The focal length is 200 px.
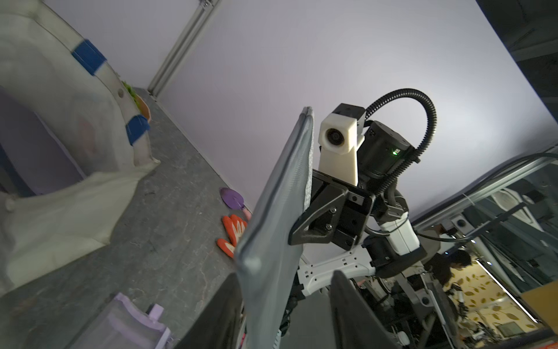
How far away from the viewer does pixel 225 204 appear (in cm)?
69.3

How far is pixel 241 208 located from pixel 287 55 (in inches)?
20.66

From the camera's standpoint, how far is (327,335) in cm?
70.2

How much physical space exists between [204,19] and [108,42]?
288mm

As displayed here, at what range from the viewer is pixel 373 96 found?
0.649m

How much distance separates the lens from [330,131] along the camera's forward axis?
0.178 m

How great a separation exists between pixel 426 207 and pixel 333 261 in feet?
1.509

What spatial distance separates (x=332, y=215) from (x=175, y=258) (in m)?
0.428

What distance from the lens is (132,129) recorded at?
310 millimetres

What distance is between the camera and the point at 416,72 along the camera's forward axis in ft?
1.992

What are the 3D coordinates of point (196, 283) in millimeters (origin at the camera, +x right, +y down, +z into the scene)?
(-201, 246, 461)

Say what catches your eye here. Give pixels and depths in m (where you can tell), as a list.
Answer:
- pouch (272, 229)
- off-white bag (60, 121): 0.355 m

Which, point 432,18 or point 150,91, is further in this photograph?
point 150,91

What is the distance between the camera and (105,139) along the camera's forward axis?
1.099ft

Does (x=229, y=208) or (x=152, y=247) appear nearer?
(x=152, y=247)

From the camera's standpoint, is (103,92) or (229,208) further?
(229,208)

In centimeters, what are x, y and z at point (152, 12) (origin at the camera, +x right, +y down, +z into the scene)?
(-35.9, -41.4, 54.3)

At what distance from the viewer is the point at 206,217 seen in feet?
1.960
